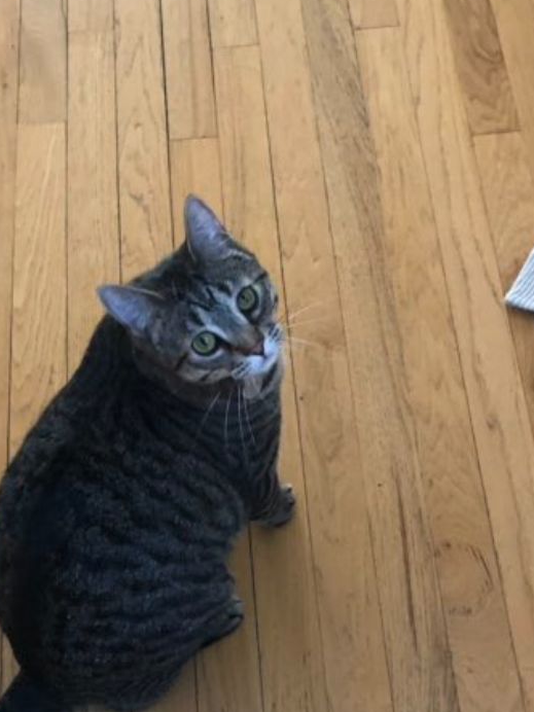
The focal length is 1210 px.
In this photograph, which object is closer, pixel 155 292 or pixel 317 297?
pixel 155 292

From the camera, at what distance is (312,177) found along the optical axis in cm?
202

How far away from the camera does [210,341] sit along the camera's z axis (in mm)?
1348

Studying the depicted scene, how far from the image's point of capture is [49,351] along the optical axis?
6.12ft

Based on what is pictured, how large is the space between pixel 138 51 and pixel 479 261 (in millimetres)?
735

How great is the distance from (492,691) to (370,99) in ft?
3.43

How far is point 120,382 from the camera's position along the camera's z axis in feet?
4.54

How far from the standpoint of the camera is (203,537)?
4.67 ft

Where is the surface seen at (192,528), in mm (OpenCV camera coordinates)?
(-87, 203, 1409)

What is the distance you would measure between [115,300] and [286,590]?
1.73 feet

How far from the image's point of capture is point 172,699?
155cm

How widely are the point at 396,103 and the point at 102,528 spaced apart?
42.1 inches

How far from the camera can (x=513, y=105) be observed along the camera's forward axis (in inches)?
81.6

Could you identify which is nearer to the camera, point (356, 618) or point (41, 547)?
point (41, 547)

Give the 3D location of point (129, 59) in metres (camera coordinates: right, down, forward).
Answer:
(-0.24, -0.51, 2.19)

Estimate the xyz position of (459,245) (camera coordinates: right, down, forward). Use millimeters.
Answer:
(303, -171, 1918)

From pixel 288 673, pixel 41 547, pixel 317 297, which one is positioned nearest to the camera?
pixel 41 547

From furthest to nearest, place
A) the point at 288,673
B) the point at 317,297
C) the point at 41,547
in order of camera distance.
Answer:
the point at 317,297
the point at 288,673
the point at 41,547

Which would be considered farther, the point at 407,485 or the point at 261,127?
the point at 261,127

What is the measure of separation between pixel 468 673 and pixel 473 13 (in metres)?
1.20

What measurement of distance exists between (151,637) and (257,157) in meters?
0.95

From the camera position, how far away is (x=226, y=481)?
4.79 ft

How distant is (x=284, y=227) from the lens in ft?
6.43
